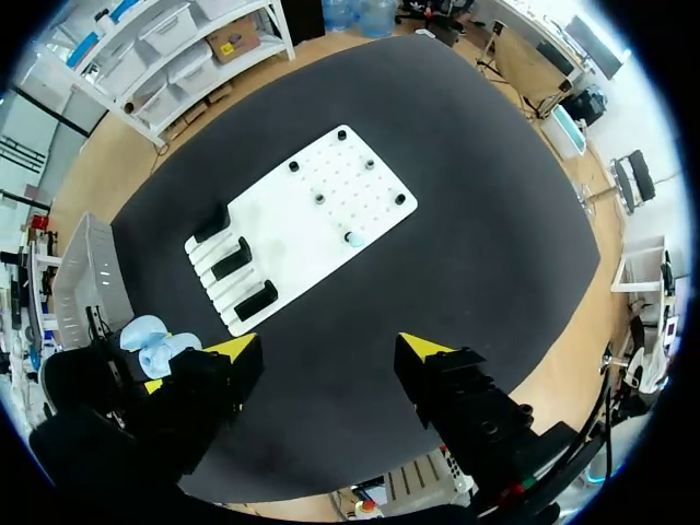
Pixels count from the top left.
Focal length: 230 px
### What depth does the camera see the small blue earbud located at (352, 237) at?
9.8 inches

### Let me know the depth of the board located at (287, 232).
11.1 inches

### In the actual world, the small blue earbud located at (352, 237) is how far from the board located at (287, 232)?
3.4 inches

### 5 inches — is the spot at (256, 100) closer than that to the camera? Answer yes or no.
No

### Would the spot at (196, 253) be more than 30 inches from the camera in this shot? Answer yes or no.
No

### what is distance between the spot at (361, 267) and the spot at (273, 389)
8.0 inches

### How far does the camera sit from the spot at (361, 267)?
11.0 inches

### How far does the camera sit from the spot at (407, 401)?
10.1 inches

